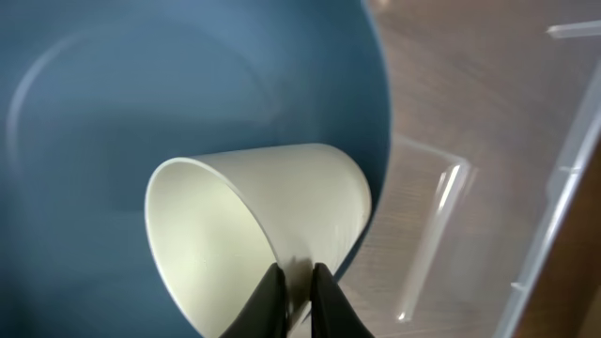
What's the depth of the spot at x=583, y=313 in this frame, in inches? It's 21.5 inches away.
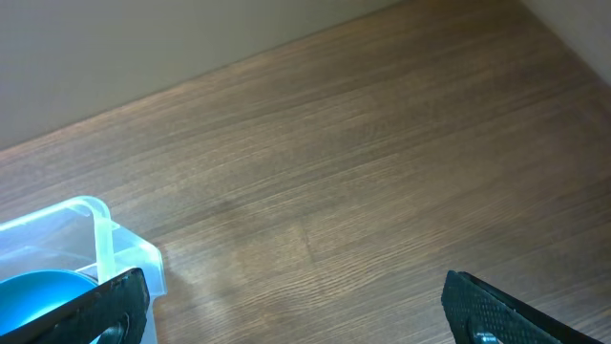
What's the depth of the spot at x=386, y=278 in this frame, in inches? It's 14.2 inches away.
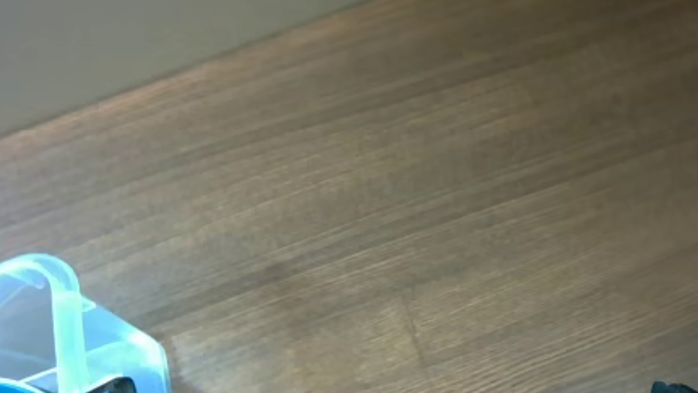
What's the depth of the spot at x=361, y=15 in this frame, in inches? It's 20.3 inches away.
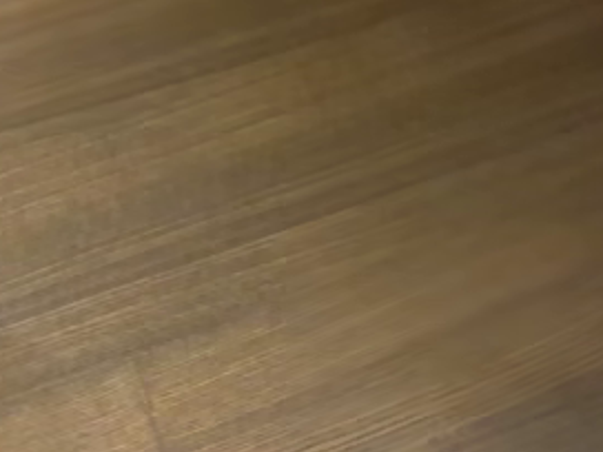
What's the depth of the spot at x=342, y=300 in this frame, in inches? It's 16.4 inches away.
